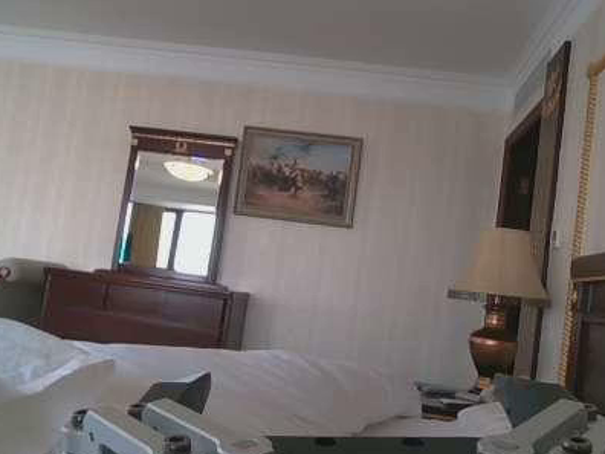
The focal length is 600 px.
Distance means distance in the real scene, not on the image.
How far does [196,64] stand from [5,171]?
1.493 metres

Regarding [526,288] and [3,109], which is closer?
[526,288]

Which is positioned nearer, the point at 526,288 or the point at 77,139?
the point at 526,288

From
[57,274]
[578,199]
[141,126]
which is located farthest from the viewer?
[141,126]

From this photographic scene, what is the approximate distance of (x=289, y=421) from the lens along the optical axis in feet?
3.748

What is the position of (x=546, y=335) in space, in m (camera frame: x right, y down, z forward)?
(1.041, 0.464, 2.496)

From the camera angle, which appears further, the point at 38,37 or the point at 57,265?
the point at 38,37

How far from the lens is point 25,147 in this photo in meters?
4.167

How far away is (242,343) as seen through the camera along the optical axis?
3.861 m

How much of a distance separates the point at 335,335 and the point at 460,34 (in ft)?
6.426

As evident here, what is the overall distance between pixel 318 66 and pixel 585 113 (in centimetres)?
206.9

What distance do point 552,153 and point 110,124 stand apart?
284.8 cm

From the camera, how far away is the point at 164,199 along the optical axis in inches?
157.77

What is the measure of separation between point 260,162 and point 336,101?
649mm

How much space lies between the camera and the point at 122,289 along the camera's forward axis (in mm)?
3515

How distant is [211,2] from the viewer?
3.420m

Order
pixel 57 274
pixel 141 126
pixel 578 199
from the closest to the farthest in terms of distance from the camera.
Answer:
1. pixel 578 199
2. pixel 57 274
3. pixel 141 126

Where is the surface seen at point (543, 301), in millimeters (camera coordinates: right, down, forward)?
(1000, 312, 2433)

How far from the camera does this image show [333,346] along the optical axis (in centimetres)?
381.4

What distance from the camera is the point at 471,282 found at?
97.45 inches

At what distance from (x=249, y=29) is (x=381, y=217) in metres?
1.423

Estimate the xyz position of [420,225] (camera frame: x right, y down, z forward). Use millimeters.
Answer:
(769, -8, 3855)

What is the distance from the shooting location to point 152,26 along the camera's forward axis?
3855mm
